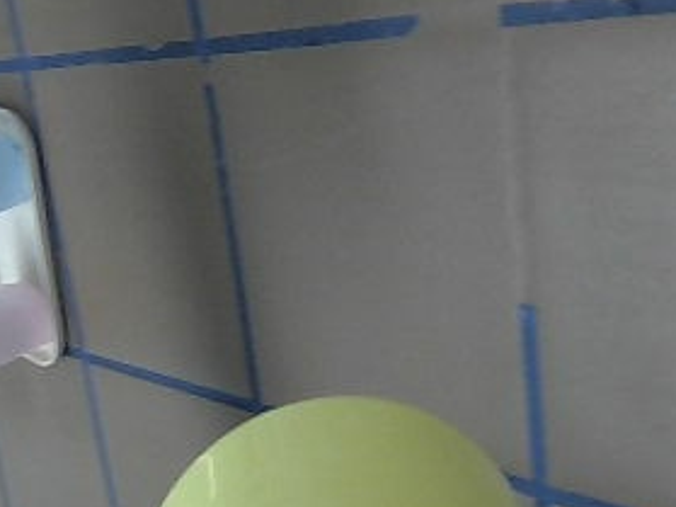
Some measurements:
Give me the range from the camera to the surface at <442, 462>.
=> 164 mm
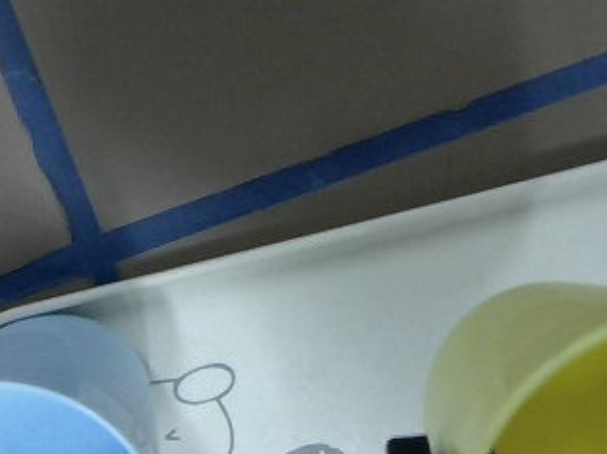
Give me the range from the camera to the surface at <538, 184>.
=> 278 mm
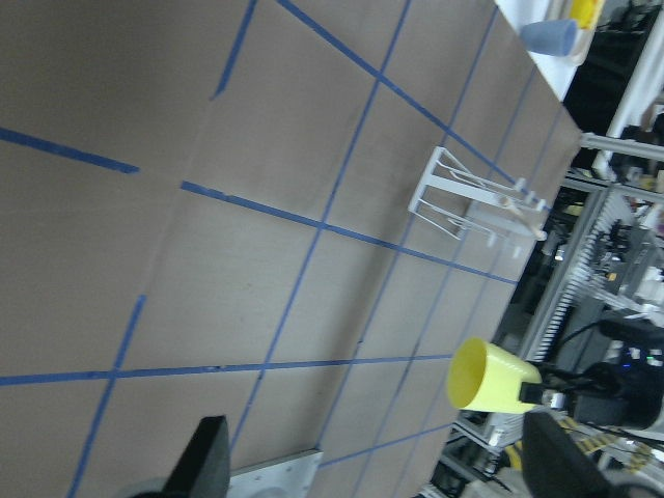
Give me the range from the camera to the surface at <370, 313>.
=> 945 mm
